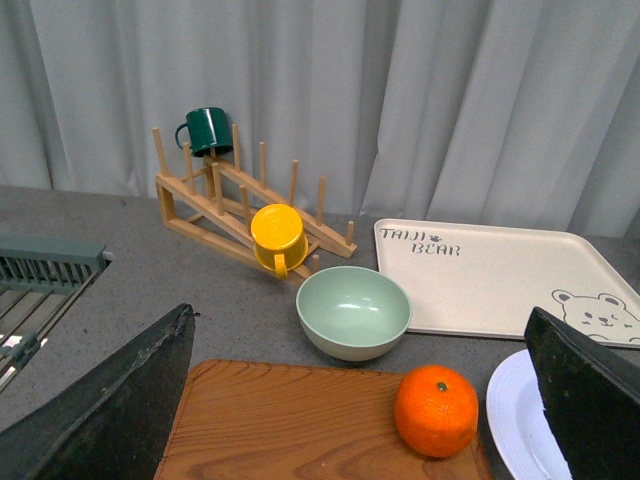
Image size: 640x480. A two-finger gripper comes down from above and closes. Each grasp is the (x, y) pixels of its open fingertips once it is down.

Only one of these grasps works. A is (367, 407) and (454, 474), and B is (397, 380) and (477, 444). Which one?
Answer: B

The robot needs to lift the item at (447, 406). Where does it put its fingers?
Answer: [[389, 389], [485, 433]]

